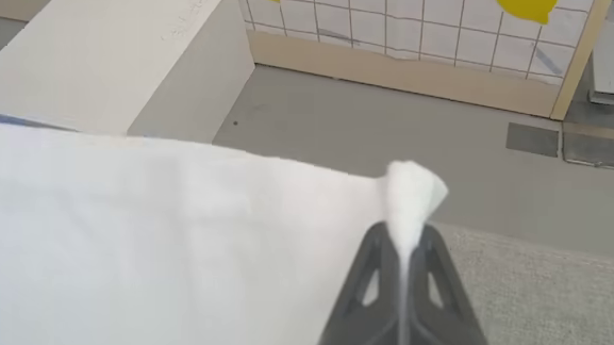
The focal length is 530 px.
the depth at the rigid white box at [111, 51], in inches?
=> 26.6
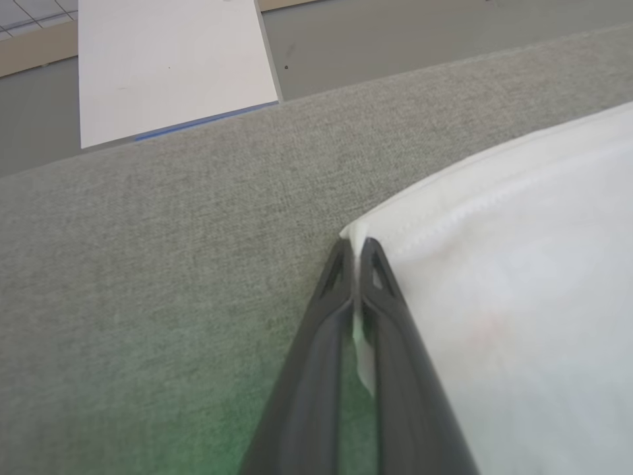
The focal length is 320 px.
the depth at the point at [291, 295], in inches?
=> 3.8
